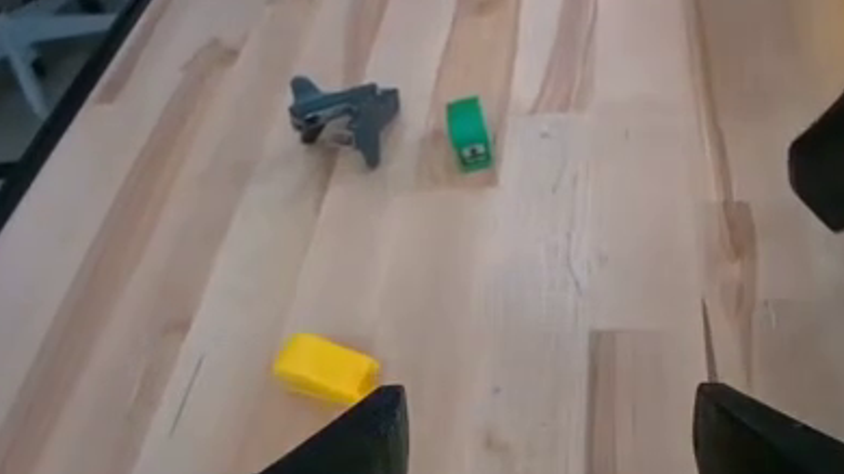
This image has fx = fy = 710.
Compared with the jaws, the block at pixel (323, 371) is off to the left.
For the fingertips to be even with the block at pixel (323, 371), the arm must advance 14cm.
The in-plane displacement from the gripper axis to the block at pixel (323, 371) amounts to 8cm left and 6cm down.
